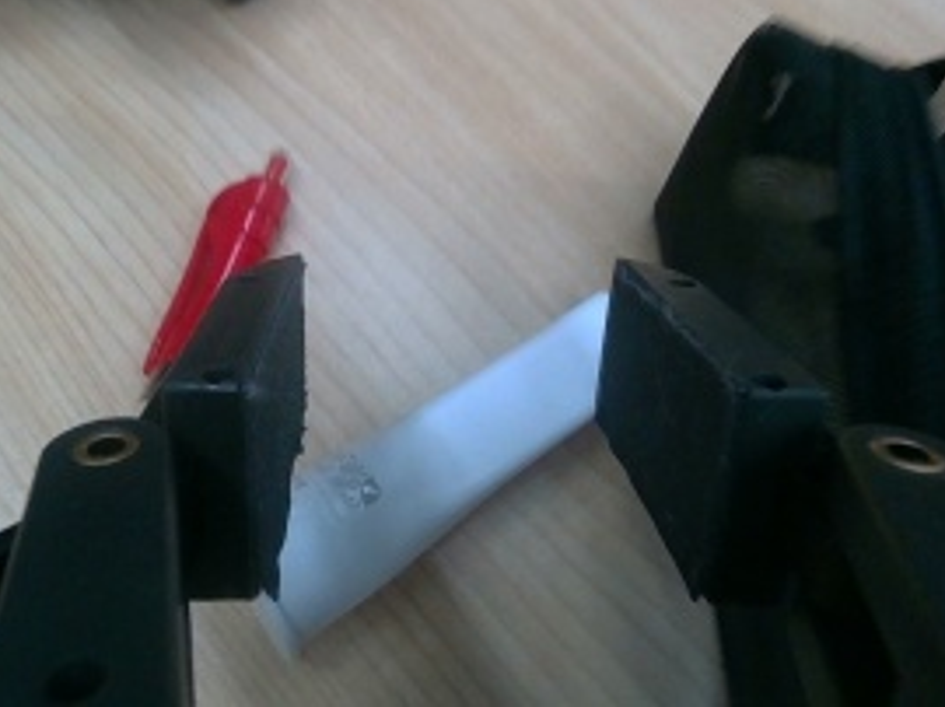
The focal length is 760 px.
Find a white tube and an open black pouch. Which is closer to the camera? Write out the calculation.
White tube: pixel (463, 446), depth ≈ 13.6 cm
Open black pouch: pixel (848, 197), depth ≈ 10.7 cm
Compare the depths: 10.7 < 13.6
Closer: open black pouch
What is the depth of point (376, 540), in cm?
12.7
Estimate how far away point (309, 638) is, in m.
0.135
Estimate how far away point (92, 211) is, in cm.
17.2
